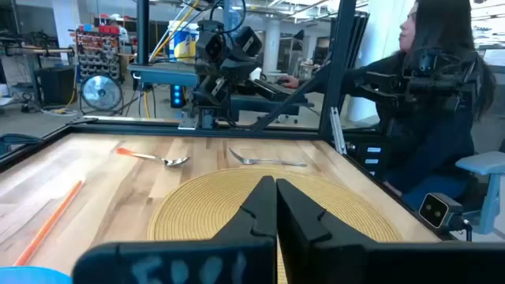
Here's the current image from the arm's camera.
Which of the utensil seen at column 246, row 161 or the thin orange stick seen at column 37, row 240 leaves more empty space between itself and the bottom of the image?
the utensil
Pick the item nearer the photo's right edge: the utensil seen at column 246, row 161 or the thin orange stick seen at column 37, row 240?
the utensil
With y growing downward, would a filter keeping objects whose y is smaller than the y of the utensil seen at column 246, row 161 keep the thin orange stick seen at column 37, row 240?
no
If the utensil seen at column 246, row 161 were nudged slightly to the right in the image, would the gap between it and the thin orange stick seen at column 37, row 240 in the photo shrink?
no
